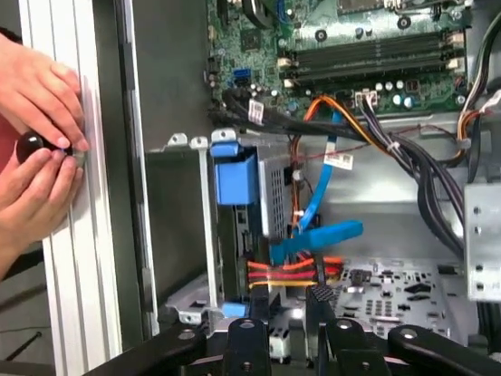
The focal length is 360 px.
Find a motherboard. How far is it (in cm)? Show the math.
Location: (353, 22)
Opposite edges: (208, 29), (465, 29)
Span in the image = 465 − 208 = 257 px
Physical span ≈ 24.3 cm
Distance = focal length × physical span / span in the image = 360 × 24.3 / 257 = 34.0 cm
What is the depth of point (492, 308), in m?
0.20
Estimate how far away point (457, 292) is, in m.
0.28
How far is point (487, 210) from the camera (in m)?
0.18
